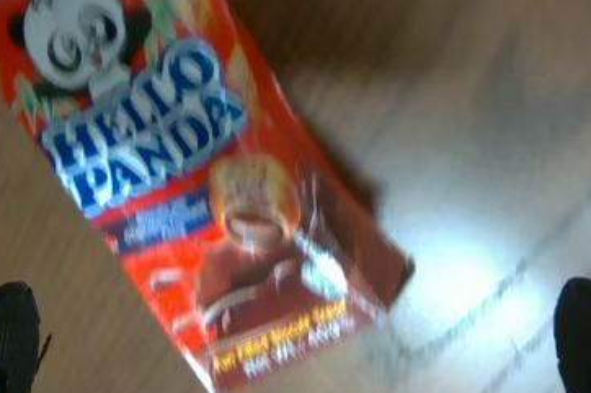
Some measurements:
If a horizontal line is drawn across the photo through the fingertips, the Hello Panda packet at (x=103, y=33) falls above it.
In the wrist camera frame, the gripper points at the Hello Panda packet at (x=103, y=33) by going up.
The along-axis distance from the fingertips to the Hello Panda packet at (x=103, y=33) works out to 0.054 m.
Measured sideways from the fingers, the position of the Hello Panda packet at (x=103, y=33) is 0.045 m to the left.
